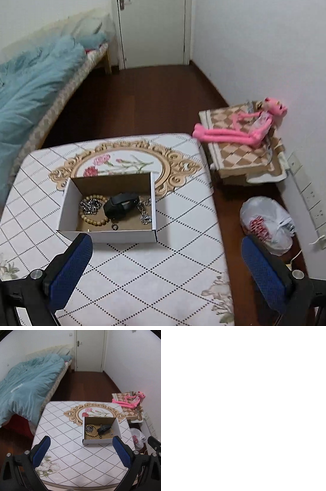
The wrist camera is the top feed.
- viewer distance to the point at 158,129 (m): 1.272
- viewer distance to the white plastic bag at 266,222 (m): 0.602
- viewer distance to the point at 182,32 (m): 1.871
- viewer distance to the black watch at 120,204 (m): 0.350
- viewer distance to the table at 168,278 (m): 0.277
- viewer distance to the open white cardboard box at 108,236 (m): 0.291
